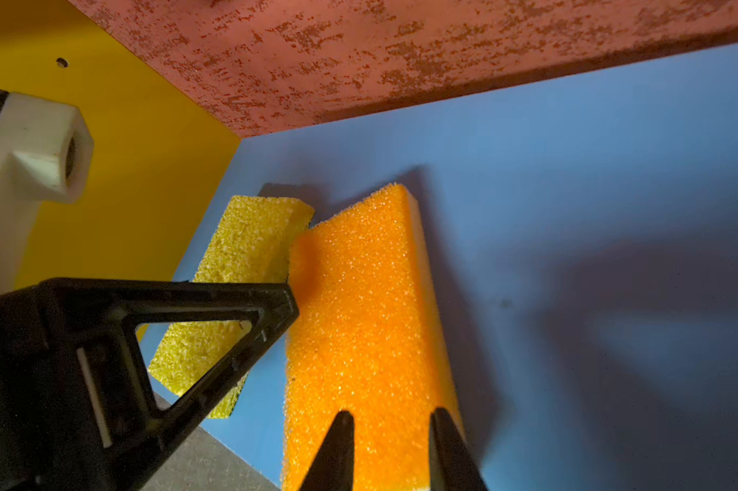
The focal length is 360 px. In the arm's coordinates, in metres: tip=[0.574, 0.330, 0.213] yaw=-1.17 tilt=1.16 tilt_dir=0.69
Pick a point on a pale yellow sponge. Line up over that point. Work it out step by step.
Pale yellow sponge: pixel (261, 224)
Going straight down, the gripper lands at: (459, 451)
Gap right in the picture: about -0.112 m
Gap up in the picture: about 0.121 m
Picture right, in the arm's axes = (cos(yaw), sin(yaw)) = (cos(-1.17), sin(-1.17)) = (0.390, -0.921)
Picture up, in the arm's axes = (-sin(yaw), cos(yaw)) = (0.921, 0.390)
Move = gap right * picture right + gap up * picture up = -0.112 * (0.390, -0.921) + 0.121 * (0.921, 0.390) = (0.068, 0.150) m
Target = tip + move = (0.574, 0.330) + (0.068, 0.150) = (0.642, 0.480) m
Length of the move = sqrt(0.068^2 + 0.150^2) = 0.165 m
Lined up before the move (within 0.02 m)? 0.165 >= 0.02, so no
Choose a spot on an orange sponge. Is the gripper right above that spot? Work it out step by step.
Orange sponge: pixel (368, 361)
Going straight down, the gripper lands at: (459, 451)
Gap right in the picture: about -0.024 m
Gap up in the picture: about 0.028 m
Picture right, in the arm's axes = (cos(yaw), sin(yaw)) = (cos(-1.17), sin(-1.17)) = (0.390, -0.921)
Picture up, in the arm's axes = (-sin(yaw), cos(yaw)) = (0.921, 0.390)
Move = gap right * picture right + gap up * picture up = -0.024 * (0.390, -0.921) + 0.028 * (0.921, 0.390) = (0.016, 0.033) m
Target = tip + move = (0.574, 0.330) + (0.016, 0.033) = (0.590, 0.363) m
Length of the move = sqrt(0.016^2 + 0.033^2) = 0.037 m
Lined up (within 0.02 m)? 0.037 >= 0.02, so no
